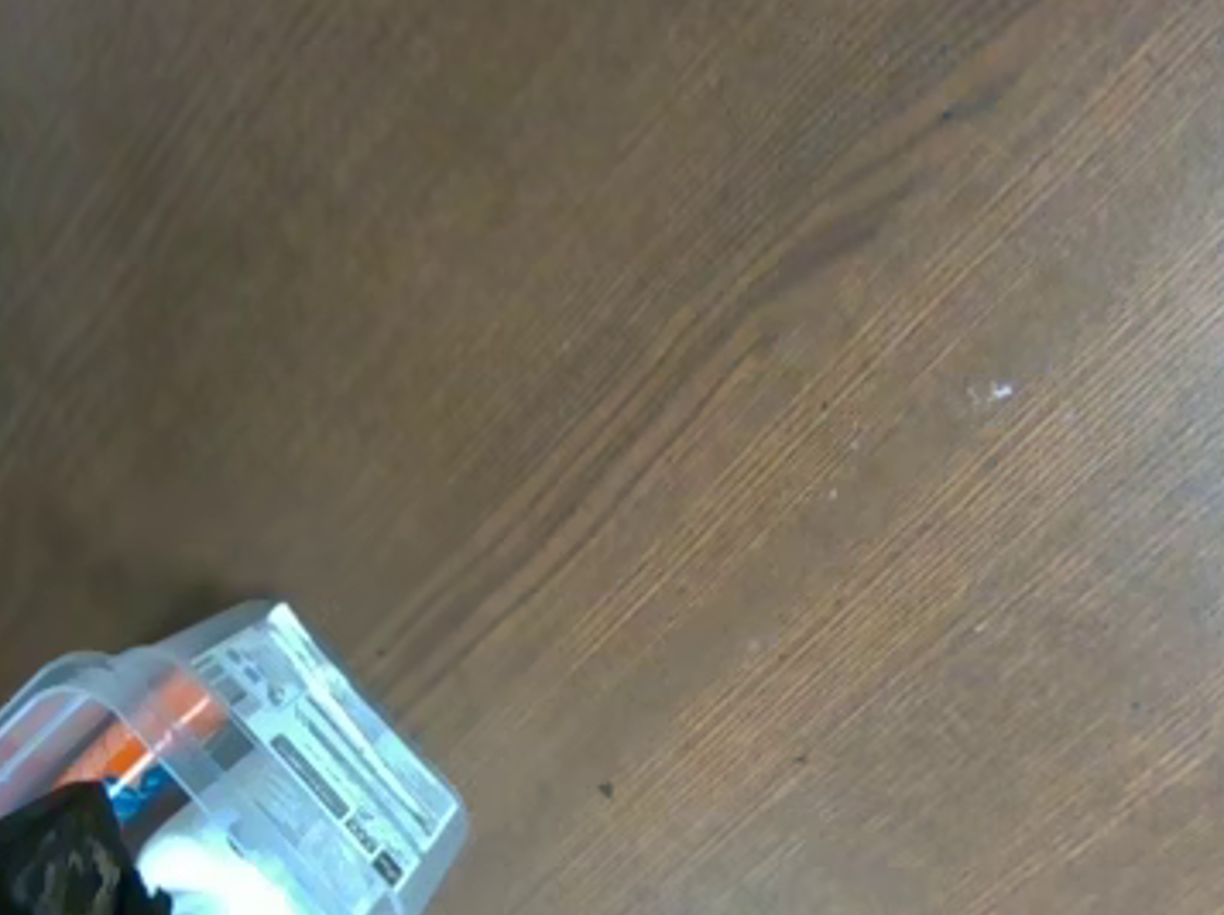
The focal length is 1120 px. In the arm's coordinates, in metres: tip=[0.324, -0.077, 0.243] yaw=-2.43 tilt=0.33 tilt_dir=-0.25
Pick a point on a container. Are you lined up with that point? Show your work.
Container: pixel (252, 765)
Spot straight below the gripper: (821, 422)
Offset right in the image ~ -0.158 m
Offset up in the image ~ -0.097 m
Image right, in the arm's axes = (cos(yaw), sin(yaw)) = (cos(-2.43), sin(-2.43)) = (-0.757, -0.653)
Image up, in the arm's axes = (-sin(yaw), cos(yaw)) = (0.653, -0.757)
Move = offset right * image right + offset up * image up = -0.158 * (-0.757, -0.653) + (-0.097) * (0.653, -0.757) = (0.056, 0.177) m
Target = tip + move = (0.324, -0.077) + (0.056, 0.177) = (0.380, 0.100) m
Distance to move = sqrt(0.056**2 + 0.177**2) = 0.186 m
Lined up (within 0.02 m)? 0.186 >= 0.02, so no
